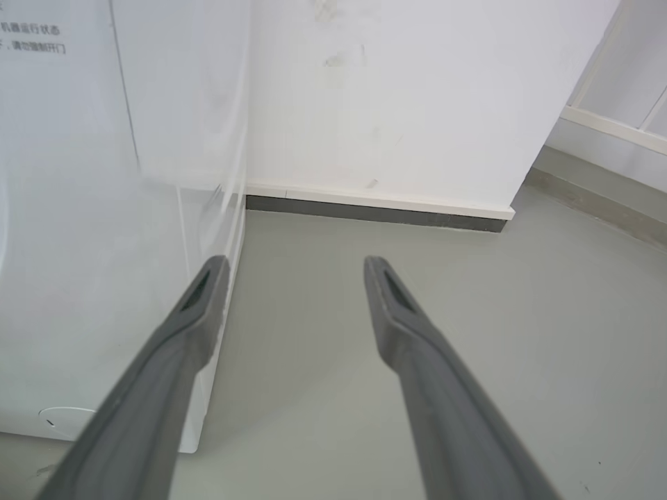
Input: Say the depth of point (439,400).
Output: ~7.2 cm
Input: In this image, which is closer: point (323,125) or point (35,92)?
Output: point (35,92)
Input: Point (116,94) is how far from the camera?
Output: ~14.0 cm
